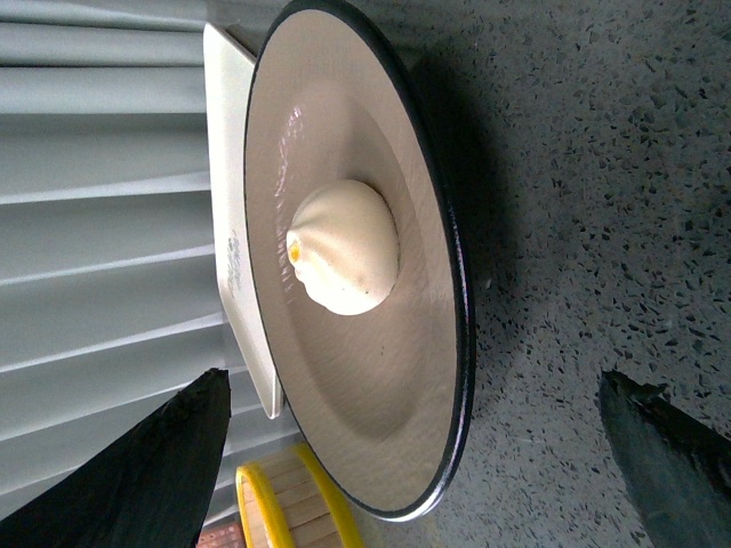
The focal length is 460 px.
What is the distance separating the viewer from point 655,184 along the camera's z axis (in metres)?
0.114

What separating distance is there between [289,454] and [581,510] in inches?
12.96

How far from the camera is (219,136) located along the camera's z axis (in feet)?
1.726

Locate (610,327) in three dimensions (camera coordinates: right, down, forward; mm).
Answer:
(72, 14, 132)

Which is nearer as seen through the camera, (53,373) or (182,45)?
(182,45)

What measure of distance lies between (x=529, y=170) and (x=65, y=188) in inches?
23.10

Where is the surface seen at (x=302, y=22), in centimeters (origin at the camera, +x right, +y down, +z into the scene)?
(-2.5, -9.9, 17.4)

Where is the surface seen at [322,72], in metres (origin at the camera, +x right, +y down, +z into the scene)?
(-0.018, -0.085, 0.186)

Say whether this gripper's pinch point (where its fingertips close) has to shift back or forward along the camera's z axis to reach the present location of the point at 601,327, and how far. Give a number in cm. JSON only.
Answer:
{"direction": "forward", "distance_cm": 3.5}

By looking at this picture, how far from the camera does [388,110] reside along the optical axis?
14.3cm

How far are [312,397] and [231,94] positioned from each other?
33.6 centimetres

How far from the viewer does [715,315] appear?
10.7 centimetres

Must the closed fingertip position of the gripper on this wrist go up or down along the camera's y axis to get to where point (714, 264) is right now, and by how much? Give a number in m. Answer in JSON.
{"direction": "up", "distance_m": 0.026}

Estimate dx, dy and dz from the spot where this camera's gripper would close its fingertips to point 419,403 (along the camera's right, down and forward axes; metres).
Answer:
(0.012, 0.024, 0.069)

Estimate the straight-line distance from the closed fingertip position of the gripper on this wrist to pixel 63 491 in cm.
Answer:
6.3

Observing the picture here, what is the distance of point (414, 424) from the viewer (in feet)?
0.560

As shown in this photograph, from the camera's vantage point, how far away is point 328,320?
0.264 m

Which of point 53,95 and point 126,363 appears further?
point 126,363

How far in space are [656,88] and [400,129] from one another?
6.7 centimetres

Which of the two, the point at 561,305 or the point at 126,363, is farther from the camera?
the point at 126,363

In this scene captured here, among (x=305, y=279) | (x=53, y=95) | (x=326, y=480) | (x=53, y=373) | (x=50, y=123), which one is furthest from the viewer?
(x=53, y=373)

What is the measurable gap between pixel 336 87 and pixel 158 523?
16.4 cm

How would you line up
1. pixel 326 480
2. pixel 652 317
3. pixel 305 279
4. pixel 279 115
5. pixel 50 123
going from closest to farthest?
pixel 652 317, pixel 305 279, pixel 279 115, pixel 326 480, pixel 50 123

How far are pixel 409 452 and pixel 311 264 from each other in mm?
82

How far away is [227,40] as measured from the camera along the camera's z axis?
41.0 centimetres

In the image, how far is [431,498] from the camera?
0.482ft

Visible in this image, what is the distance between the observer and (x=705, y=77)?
0.329ft
